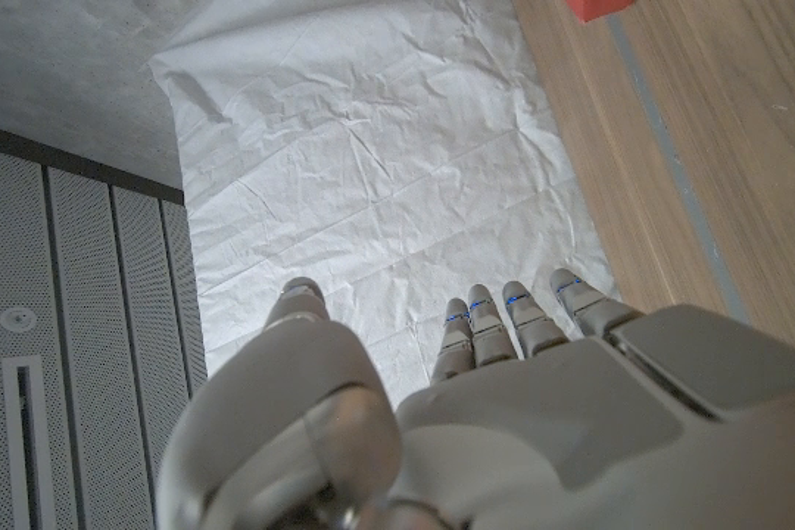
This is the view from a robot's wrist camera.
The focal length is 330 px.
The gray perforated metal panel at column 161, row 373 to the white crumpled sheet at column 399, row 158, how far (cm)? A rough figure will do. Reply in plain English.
About 137cm apart.
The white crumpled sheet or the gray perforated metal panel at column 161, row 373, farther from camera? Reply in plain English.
The gray perforated metal panel is more distant.
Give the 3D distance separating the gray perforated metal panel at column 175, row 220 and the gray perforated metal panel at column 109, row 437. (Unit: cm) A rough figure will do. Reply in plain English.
Around 92cm, point to point.
